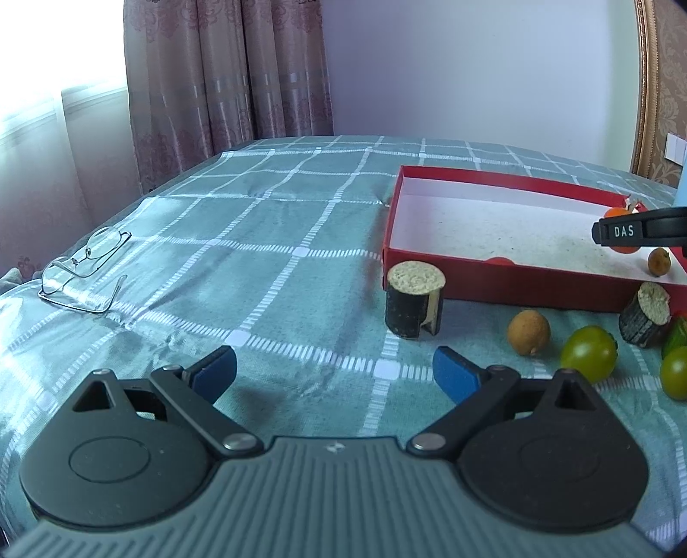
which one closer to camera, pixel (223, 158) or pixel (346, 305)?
Pixel (346, 305).

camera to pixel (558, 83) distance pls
Approx. 759 millimeters.

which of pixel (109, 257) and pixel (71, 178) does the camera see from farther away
Pixel (71, 178).

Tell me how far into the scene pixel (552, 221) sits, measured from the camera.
Approx. 290 millimeters.

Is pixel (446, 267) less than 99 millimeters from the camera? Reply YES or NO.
NO.

